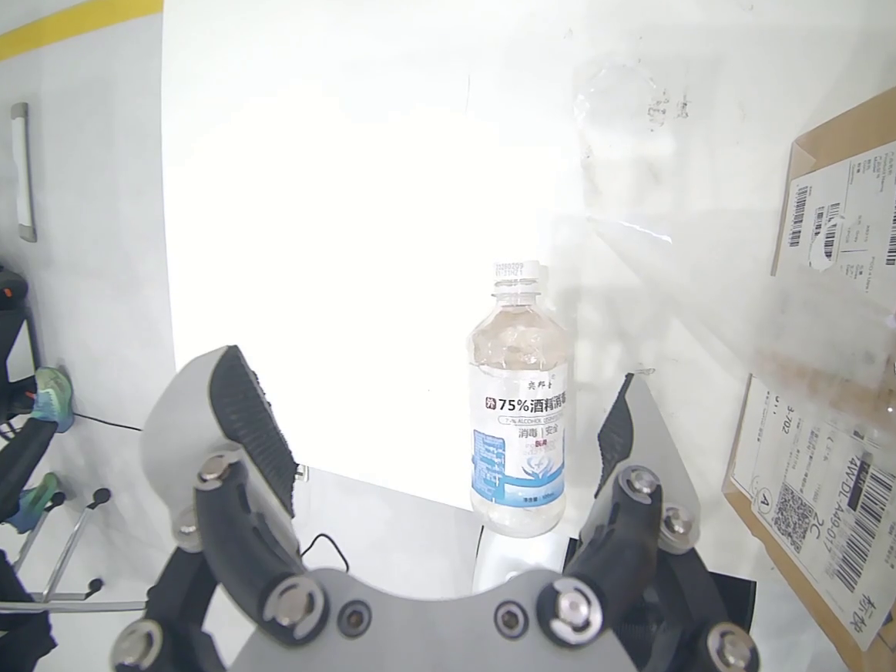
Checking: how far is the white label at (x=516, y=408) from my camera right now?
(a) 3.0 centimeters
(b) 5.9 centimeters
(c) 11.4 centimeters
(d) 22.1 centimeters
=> d
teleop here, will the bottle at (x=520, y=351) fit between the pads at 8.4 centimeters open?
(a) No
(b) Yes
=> b
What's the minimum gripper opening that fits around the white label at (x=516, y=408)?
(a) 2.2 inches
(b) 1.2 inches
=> a
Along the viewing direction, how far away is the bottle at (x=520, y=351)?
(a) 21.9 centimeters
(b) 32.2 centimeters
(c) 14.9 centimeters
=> a
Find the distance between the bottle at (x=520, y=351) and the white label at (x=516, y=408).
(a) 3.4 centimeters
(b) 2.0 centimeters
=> a
